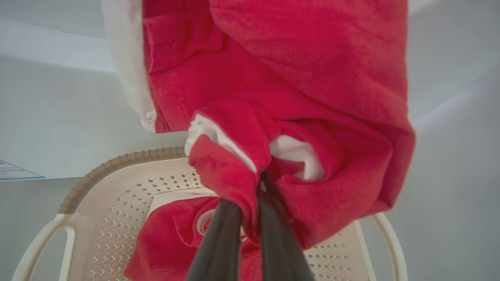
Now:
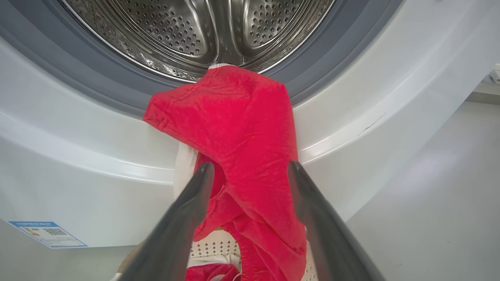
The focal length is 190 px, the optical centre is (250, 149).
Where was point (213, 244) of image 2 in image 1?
[188, 176]
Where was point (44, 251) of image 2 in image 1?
out of view
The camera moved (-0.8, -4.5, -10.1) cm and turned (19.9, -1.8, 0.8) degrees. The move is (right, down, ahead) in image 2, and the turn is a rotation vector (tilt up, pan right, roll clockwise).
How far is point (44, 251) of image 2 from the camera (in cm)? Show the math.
In image 1: out of view, so can't triangulate
Estimated depth ≈ 34.2 cm
